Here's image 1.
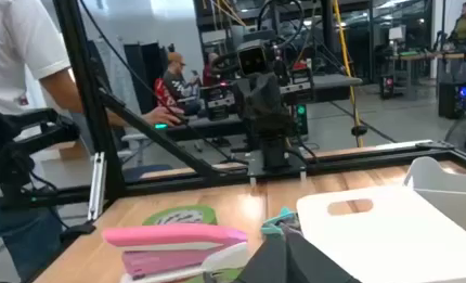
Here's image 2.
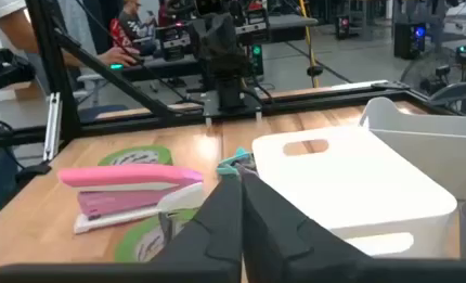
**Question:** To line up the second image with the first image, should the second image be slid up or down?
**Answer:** Down

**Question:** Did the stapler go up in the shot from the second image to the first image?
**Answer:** No

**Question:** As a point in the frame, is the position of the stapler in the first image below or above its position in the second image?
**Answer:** Below

